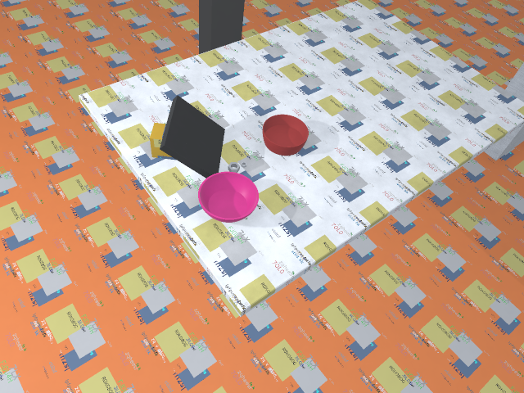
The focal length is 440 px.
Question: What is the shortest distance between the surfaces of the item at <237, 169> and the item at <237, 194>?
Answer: 4 cm

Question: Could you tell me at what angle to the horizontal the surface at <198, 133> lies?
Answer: 38 degrees

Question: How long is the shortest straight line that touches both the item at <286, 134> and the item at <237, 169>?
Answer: 10 cm

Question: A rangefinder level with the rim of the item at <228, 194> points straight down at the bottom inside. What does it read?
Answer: 4 cm

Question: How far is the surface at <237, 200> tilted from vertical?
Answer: 90 degrees

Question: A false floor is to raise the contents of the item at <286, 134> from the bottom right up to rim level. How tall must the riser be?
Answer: 3 cm

